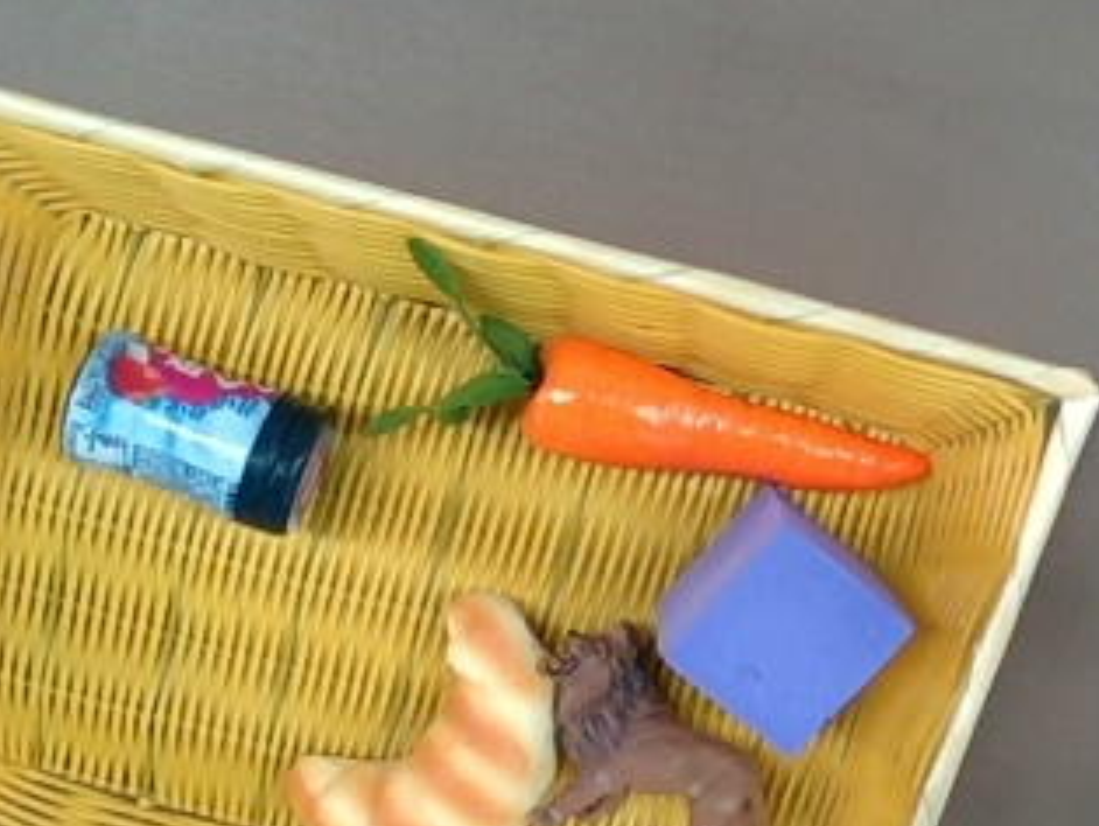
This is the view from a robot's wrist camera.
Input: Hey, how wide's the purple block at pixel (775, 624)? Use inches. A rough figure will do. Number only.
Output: 3
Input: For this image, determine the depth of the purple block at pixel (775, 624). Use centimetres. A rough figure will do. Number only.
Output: 45
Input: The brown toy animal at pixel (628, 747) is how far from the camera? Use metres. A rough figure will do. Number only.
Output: 0.49
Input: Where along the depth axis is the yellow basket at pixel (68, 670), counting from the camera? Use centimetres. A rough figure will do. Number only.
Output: 52
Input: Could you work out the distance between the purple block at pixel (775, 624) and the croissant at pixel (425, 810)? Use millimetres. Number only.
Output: 150
